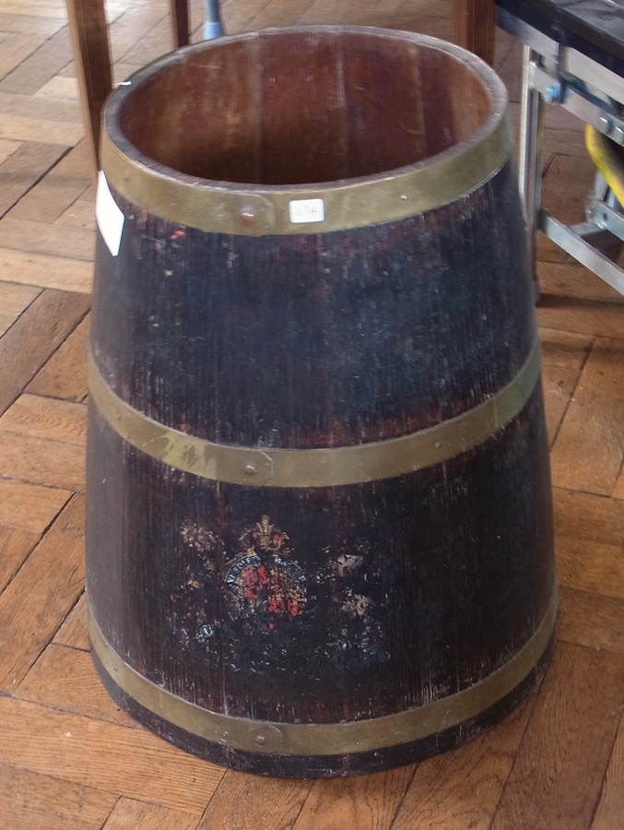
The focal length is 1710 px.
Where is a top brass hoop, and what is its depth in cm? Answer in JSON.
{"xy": [333, 195], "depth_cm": 130.1}
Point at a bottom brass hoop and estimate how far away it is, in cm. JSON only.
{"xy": [324, 731], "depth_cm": 150.1}
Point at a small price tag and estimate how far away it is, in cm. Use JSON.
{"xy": [108, 215], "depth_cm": 140.1}
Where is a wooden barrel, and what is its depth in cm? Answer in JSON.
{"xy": [313, 403], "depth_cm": 135.9}
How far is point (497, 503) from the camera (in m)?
1.466
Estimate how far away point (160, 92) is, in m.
1.497
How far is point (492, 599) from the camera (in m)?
1.503
